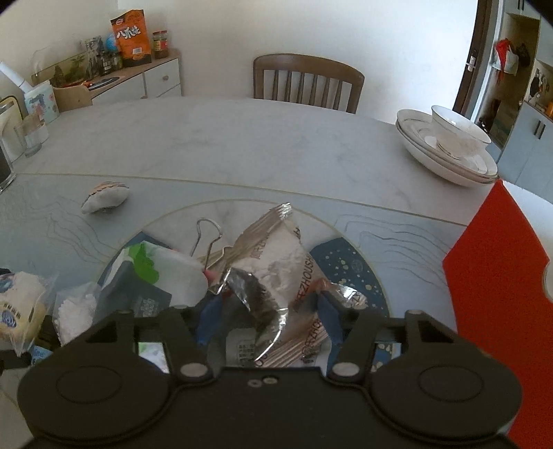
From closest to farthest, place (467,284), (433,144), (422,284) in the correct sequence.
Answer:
(467,284)
(422,284)
(433,144)

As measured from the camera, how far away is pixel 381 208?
27.1 cm

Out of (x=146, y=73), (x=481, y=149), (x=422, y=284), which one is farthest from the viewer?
(x=146, y=73)

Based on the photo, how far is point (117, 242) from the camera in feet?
0.717

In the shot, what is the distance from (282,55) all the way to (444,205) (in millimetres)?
910

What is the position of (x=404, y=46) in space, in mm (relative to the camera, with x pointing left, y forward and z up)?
(-558, 750, 794)

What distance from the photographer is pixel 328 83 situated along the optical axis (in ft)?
2.988

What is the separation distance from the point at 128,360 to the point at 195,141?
351 mm

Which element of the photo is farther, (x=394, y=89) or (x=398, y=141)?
(x=394, y=89)

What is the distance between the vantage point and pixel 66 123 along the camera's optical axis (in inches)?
17.70

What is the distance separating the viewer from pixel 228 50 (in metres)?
0.903

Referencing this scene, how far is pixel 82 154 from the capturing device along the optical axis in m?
0.335

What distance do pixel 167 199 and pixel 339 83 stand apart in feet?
3.089

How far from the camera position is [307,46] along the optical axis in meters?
0.848

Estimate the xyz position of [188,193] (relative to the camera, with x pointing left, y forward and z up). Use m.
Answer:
(0.090, 0.270, 0.047)

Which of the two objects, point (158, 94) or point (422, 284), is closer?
point (422, 284)

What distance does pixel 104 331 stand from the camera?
0.071m

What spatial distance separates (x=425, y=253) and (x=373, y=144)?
22.2 centimetres

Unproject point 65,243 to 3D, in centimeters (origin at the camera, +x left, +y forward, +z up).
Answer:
(22.1, 21.2, -0.8)

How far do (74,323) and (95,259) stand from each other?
0.087 metres

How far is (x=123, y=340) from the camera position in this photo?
6.5cm

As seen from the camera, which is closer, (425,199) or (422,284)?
(422,284)

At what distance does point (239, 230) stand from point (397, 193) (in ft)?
0.665
